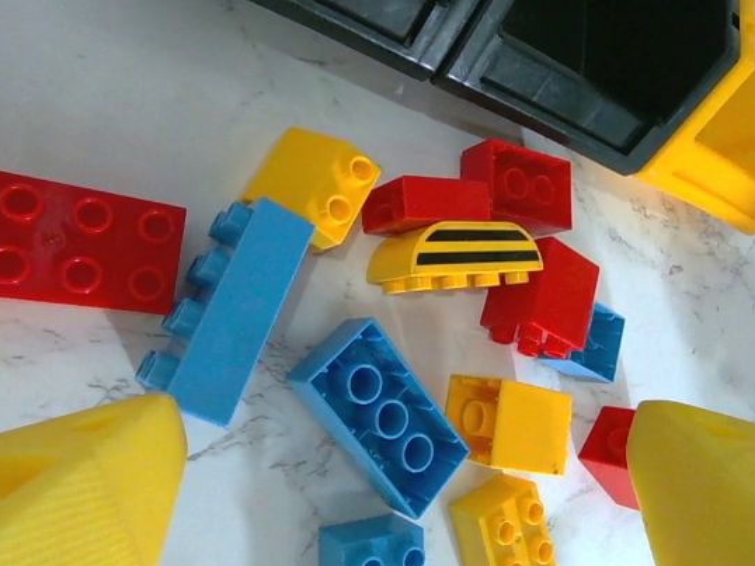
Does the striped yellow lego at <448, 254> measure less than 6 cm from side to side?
Yes.
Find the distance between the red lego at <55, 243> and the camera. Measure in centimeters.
The camera is 14.0 cm from the red lego at <55, 243>.
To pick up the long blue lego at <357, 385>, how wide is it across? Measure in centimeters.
Approximately 3.3 cm.
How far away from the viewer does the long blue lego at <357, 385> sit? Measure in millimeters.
Close to 188 mm.
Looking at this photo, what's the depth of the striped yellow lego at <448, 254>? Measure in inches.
Roughly 7.7 in.
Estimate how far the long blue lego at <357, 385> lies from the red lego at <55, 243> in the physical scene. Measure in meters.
Around 0.100 m.
